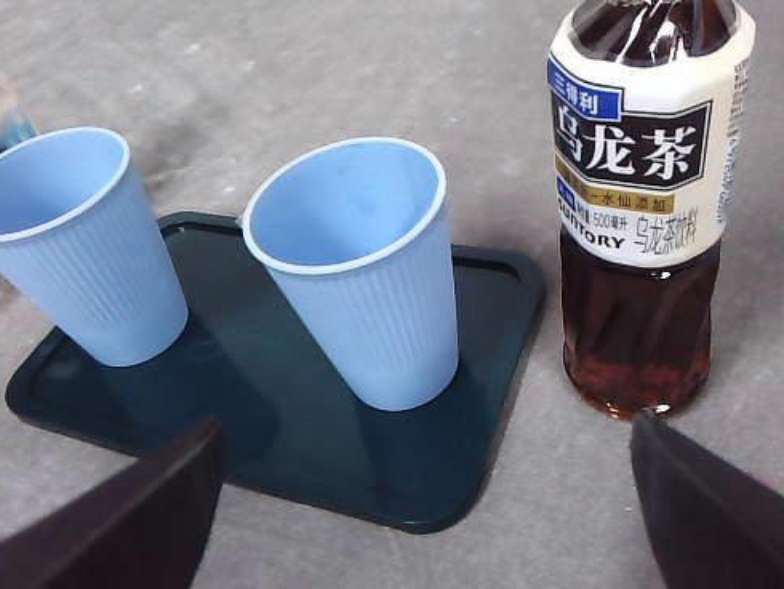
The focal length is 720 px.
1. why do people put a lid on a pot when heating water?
A lid traps heat and steam, so the water boils faster and uses less energy.
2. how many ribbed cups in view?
Two cups
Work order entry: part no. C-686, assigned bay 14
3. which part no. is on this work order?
The part number is C-686.
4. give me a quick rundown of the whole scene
Light blue ribbed cups stand on a dark green tray, with a labelled bottle of dark brown tea to the right. Part of another item shows at the left edge, and dark gripper fingers come in from the bottom corners.
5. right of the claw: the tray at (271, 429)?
No.
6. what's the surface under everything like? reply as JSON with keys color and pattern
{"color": "grey", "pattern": "mottled"}
